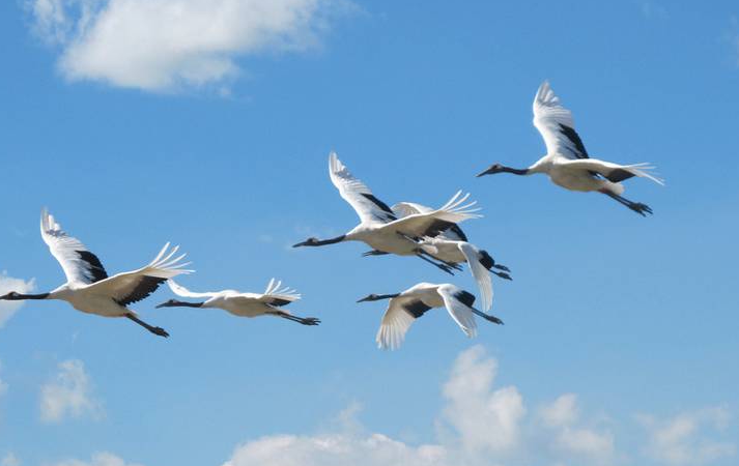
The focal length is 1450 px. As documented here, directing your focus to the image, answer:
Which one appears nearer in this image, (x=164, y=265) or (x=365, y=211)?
(x=164, y=265)

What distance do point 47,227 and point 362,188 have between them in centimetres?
727

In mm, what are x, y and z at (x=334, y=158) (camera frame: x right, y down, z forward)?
(-846, -1778, 34701)

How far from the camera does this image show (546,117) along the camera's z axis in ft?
107

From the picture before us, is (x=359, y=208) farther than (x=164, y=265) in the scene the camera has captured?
Yes

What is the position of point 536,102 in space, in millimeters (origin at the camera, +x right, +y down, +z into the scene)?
(3785, -2974, 32810)

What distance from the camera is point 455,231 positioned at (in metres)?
32.9

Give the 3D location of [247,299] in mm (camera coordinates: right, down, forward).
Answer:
(-2470, 1350, 29218)

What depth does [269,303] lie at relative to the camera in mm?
29252

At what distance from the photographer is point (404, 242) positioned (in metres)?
30.4

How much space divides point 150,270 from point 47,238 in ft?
21.5

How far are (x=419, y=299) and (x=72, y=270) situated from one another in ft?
24.7

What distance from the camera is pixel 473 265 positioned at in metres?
29.5

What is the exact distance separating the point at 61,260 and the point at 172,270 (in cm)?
592

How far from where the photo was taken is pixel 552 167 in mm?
31105

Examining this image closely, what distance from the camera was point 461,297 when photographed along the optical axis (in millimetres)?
28991

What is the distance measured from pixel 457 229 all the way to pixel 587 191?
3.28 meters

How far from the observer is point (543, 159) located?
31368mm

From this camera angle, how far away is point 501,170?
33319 millimetres

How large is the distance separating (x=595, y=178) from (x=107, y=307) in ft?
34.6
